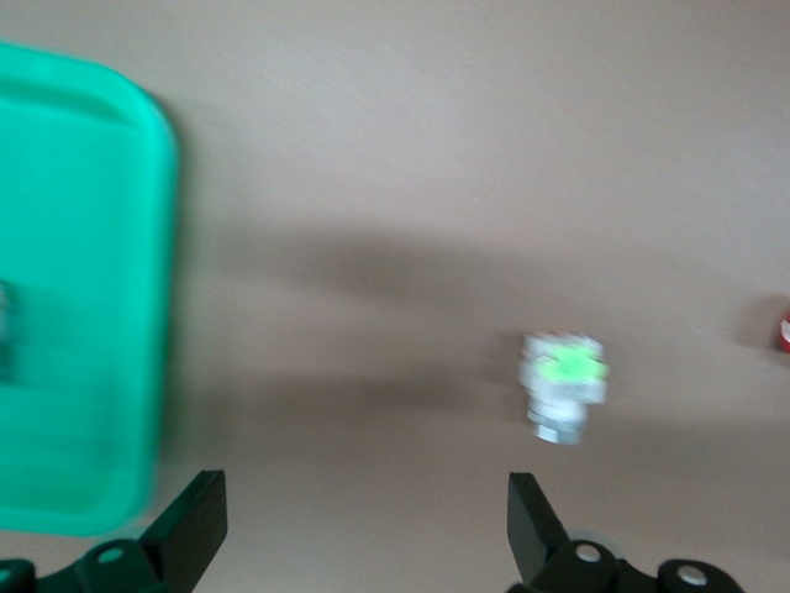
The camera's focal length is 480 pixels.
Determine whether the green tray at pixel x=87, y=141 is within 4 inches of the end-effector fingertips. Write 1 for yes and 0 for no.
0

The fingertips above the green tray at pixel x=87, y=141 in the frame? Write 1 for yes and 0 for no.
0

